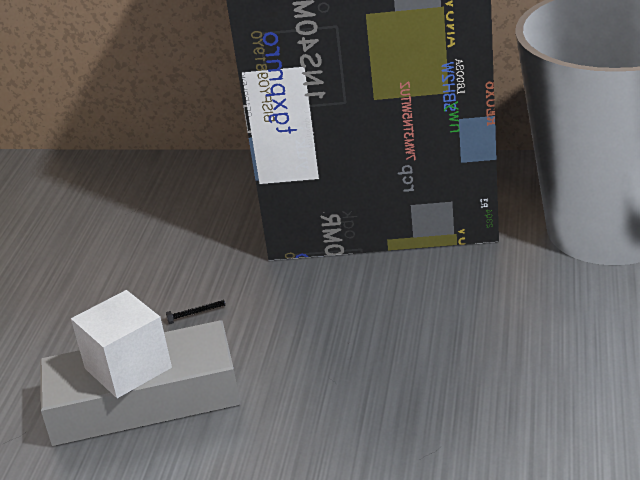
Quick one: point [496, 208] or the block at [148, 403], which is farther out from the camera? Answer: Point [496, 208]
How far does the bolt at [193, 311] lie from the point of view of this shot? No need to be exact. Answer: 0.51 m
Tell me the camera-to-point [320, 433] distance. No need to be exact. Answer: 0.44 m
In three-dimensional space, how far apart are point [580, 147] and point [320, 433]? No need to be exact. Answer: 0.15 m
